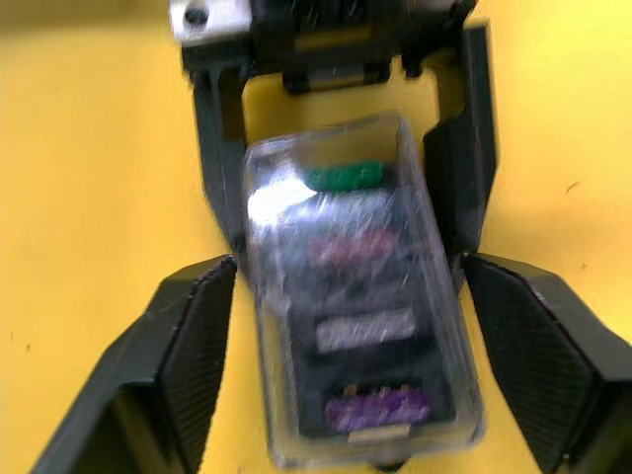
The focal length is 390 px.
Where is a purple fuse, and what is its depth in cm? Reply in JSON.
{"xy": [405, 405], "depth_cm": 8.5}
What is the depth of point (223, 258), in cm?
10.0
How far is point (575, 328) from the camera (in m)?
0.063
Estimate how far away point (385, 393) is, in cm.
8.6
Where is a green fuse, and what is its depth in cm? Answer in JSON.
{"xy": [362, 175], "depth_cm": 9.8}
